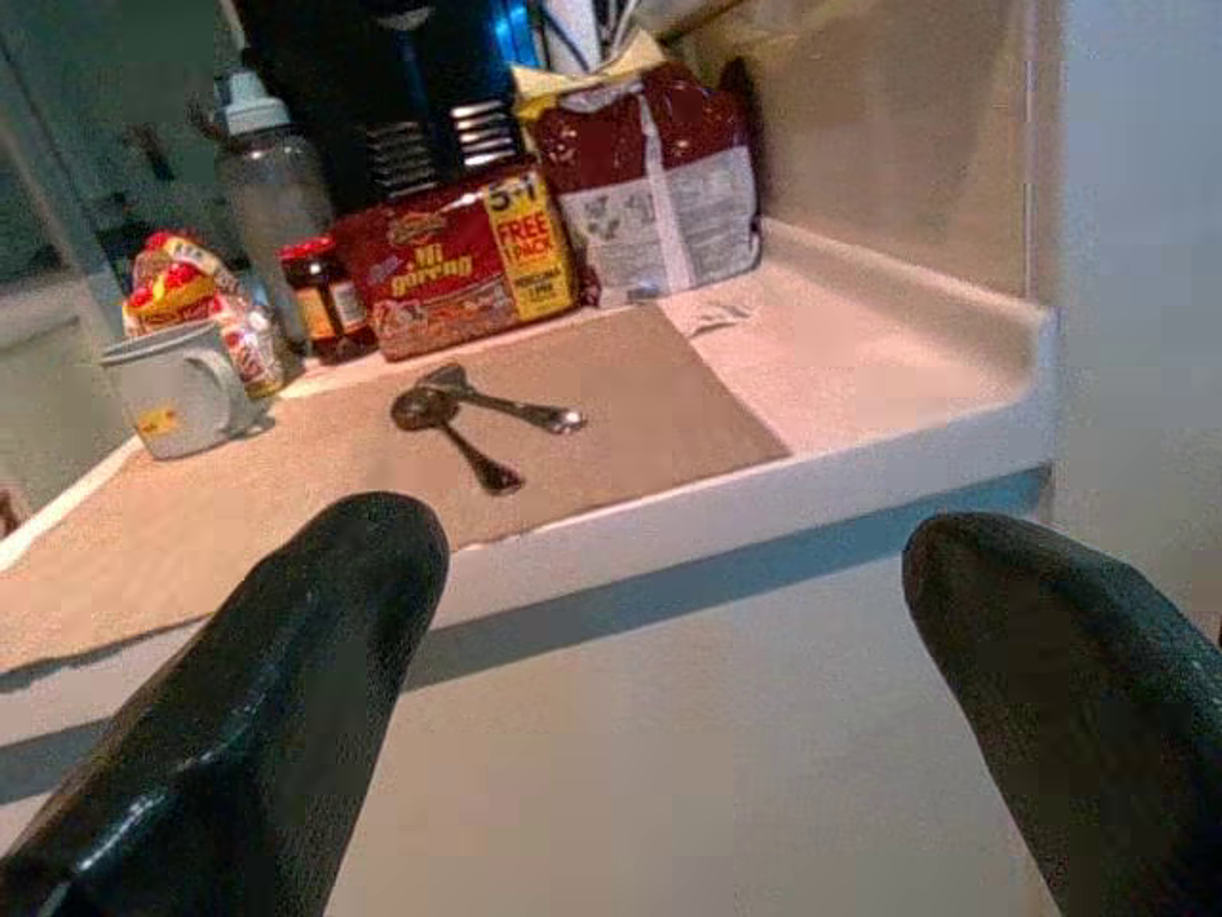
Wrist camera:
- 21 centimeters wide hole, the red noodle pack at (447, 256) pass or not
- Yes
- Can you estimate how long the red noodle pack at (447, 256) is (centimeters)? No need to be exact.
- About 18 centimeters
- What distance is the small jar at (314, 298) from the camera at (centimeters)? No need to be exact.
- About 69 centimeters
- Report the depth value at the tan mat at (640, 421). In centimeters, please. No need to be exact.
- About 42 centimeters
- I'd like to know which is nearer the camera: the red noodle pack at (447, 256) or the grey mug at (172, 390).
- The grey mug
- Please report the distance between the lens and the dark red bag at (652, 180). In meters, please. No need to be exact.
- About 0.61 meters
